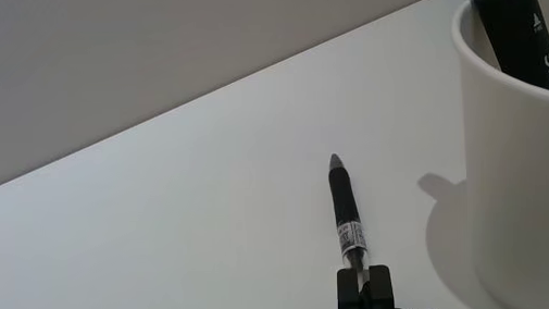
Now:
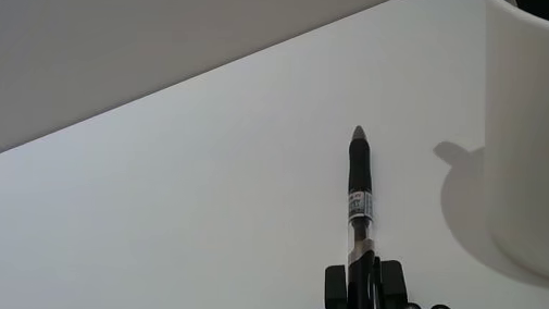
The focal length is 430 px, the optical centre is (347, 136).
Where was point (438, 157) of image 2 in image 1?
[422, 190]
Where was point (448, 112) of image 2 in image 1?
[432, 139]
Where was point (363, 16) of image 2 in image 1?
[347, 38]
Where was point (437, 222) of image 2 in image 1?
[420, 260]
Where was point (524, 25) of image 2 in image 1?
[495, 84]
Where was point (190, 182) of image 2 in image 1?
[168, 220]
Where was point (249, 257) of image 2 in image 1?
[227, 302]
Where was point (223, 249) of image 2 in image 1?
[200, 294]
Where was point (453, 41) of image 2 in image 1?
[437, 63]
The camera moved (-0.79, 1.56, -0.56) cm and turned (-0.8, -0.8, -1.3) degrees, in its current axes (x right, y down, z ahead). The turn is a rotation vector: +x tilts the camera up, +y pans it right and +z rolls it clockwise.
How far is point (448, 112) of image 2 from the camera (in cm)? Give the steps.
In image 1: (432, 139)
Lens distortion: small
Without the rotation = (432, 139) rotated by (0.8, 0.8, 1.3) degrees = (438, 135)
Shift in y = 135 - 112 = 23 px
Pixels from centre = 135 - 136 = -1 px
Depth = (focal length * move down - pixels from centre * move ahead) / shift = (430 * 1.56 - (-1) * (-0.56)) / 23 = (670.8 - 0.56) / 23 = 670.24 / 23 = 29.1 cm
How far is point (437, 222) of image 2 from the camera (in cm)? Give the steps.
In image 1: (420, 260)
Lens distortion: small
Without the rotation = (420, 260) rotated by (0.8, 0.8, 1.3) degrees = (423, 256)
Shift in y = 256 - 222 = 34 px
Pixels from centre = 256 - 136 = 120 px
Depth = (focal length * move down - pixels from centre * move ahead) / shift = (430 * 1.56 - 120 * (-0.56)) / 34 = (670.8 - (-67.2)) / 34 = 738 / 34 = 21.7 cm
